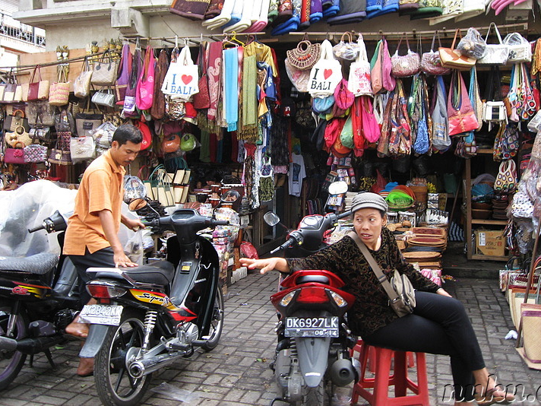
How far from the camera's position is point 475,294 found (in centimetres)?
634

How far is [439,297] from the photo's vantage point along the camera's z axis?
295 cm

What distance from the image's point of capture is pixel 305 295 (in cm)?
280

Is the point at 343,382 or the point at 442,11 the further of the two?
the point at 442,11

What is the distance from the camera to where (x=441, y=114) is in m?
6.72

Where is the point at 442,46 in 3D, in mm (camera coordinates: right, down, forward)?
(2388, -2166, 7073)

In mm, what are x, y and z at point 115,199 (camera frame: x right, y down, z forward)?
(-1162, -26, 3840)

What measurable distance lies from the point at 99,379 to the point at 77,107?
232 inches

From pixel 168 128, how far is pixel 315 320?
525 centimetres

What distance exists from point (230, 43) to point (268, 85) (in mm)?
805

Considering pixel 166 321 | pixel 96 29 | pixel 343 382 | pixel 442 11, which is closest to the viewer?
pixel 343 382

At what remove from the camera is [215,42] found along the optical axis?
700cm

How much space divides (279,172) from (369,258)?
5846mm

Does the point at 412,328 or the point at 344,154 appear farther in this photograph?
the point at 344,154

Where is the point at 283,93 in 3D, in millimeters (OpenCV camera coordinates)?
(206, -1787, 8381)

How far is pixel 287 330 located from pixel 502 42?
18.1 ft

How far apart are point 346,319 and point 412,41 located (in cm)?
509

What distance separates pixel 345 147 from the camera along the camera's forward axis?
7185 mm

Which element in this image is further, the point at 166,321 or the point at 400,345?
the point at 166,321

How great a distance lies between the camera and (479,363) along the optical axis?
112 inches

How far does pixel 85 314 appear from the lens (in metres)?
3.24

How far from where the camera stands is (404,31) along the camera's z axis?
7008mm

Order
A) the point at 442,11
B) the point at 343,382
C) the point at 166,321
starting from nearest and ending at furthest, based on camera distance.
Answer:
the point at 343,382
the point at 166,321
the point at 442,11
